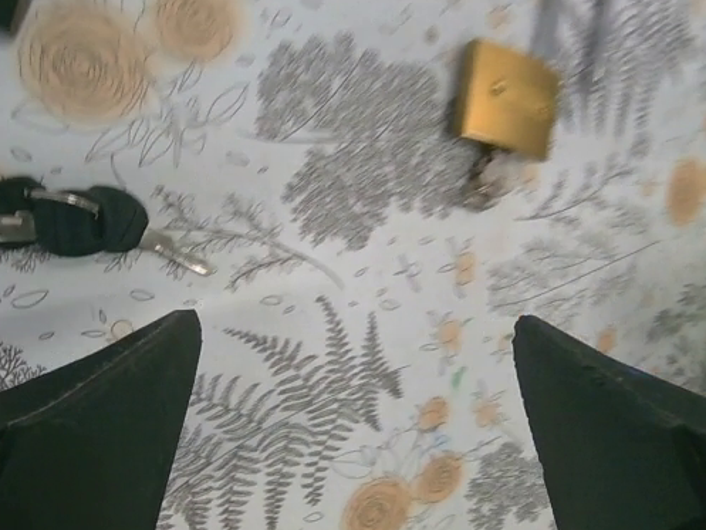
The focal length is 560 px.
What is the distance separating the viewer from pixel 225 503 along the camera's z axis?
0.780 ft

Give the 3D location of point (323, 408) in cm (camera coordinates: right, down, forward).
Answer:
(-1.3, 6.5, 25.5)

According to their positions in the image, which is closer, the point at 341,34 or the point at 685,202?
the point at 341,34

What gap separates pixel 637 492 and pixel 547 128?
8.68 inches

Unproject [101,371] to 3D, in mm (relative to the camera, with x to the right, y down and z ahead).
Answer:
(-45, 19, 101)

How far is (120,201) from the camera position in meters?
0.19

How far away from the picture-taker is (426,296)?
27.4cm

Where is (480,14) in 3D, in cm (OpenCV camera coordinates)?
(6.1, -11.9, 26.1)

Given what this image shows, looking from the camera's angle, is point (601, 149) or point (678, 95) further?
point (678, 95)

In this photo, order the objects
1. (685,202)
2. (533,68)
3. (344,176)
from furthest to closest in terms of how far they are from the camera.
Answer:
(685,202)
(533,68)
(344,176)

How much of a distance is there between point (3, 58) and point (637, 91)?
323 millimetres

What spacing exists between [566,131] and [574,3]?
2.62 inches

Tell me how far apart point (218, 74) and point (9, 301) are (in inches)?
4.21

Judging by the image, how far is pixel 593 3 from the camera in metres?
0.30

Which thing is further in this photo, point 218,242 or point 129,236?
point 218,242

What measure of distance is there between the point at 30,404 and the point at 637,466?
0.09 meters

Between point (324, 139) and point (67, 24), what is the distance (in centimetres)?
10.0

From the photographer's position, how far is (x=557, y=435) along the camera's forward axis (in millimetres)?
117

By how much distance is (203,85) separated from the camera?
0.671 ft

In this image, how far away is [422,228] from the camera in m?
0.27

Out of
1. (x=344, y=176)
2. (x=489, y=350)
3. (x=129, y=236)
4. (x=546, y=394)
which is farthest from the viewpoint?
(x=489, y=350)

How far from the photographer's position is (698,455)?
2.70 inches

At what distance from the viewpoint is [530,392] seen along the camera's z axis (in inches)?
5.36
